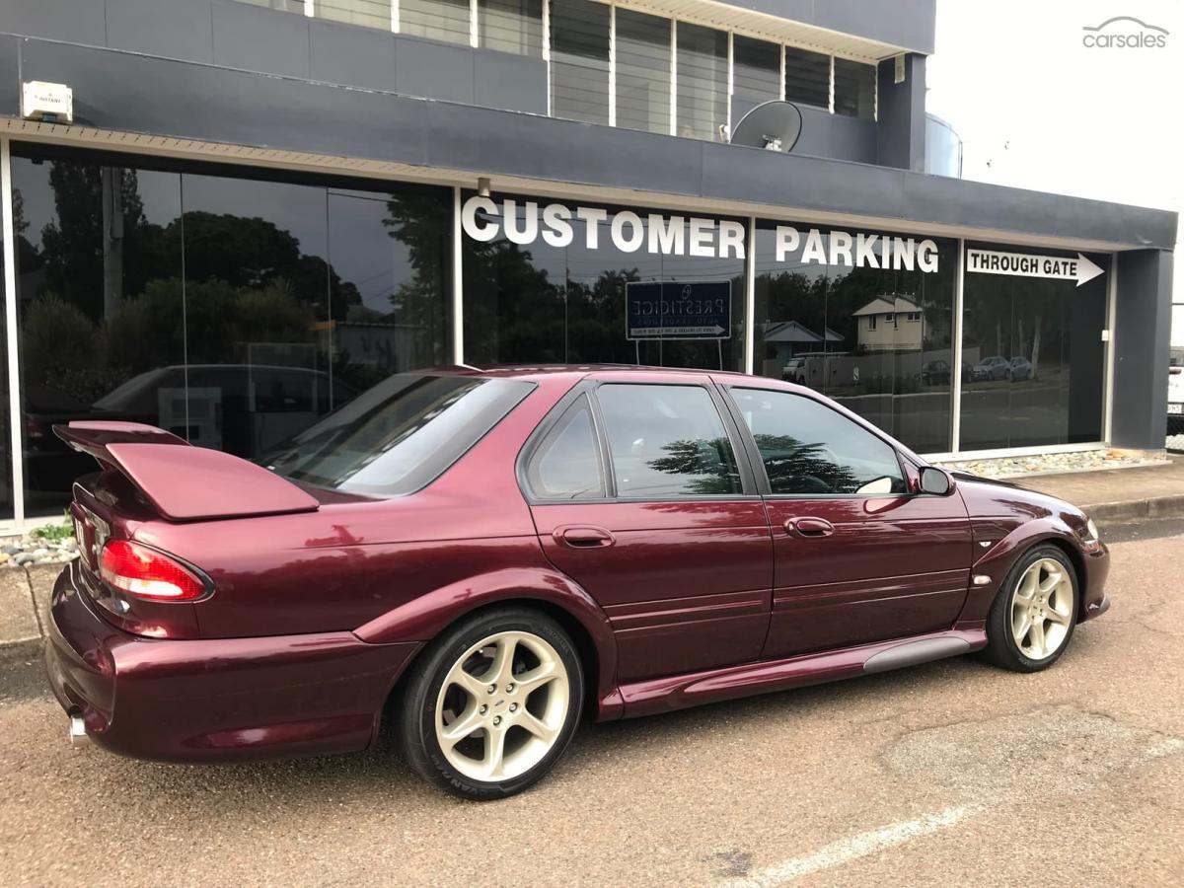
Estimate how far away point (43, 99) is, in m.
6.152
